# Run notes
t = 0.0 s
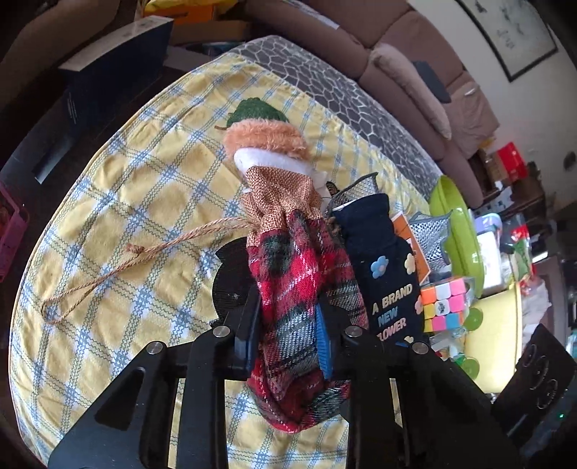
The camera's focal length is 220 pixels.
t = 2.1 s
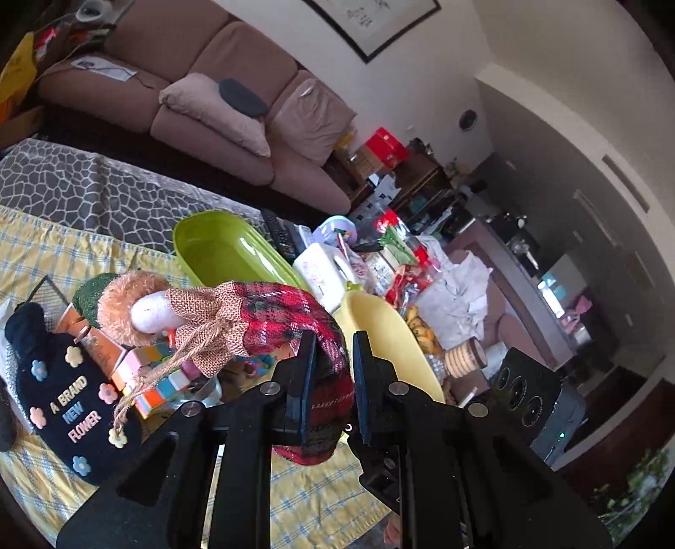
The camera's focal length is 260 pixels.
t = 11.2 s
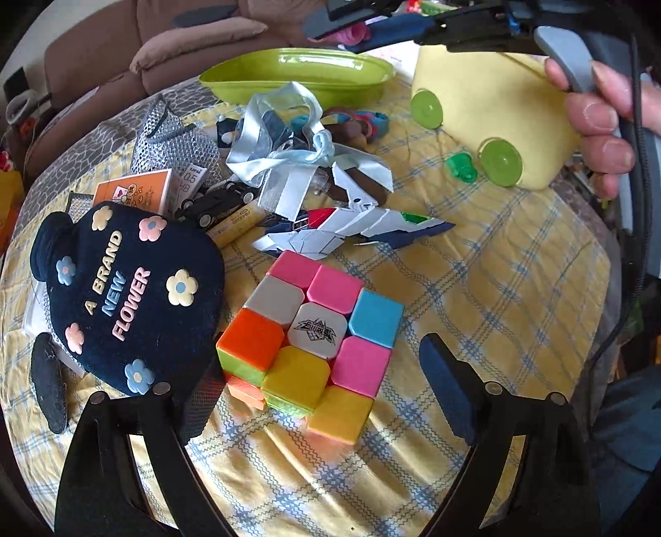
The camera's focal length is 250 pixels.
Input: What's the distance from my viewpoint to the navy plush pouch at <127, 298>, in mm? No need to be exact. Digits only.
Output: 118
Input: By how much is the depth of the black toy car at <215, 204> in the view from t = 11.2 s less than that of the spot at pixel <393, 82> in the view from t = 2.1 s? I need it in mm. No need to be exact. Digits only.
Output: 1628
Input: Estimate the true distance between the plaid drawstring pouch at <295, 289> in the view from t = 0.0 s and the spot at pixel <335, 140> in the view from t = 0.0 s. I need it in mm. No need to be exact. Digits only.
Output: 233
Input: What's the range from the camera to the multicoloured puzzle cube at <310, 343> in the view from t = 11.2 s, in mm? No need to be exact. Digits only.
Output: 90
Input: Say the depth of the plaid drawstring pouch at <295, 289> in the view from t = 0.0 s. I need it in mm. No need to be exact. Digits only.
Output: 109
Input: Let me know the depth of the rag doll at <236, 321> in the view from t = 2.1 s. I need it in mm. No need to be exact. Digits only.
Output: 128
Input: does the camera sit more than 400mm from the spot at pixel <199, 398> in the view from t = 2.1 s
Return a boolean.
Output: false
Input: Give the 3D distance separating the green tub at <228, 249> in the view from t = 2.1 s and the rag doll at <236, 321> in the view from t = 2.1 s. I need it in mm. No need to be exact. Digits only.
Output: 413
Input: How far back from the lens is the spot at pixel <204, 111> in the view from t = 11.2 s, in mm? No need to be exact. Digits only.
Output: 282
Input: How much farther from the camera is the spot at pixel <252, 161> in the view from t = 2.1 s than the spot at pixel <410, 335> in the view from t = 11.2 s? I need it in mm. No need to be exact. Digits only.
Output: 866
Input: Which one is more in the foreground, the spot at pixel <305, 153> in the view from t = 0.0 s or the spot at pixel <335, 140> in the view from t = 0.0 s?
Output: spot at pixel <305, 153> in the view from t = 0.0 s
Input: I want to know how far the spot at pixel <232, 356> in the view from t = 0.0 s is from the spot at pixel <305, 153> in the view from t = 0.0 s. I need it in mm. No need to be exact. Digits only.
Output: 148
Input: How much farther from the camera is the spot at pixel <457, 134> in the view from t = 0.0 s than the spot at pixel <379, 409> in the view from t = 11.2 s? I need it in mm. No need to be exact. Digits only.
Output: 1028
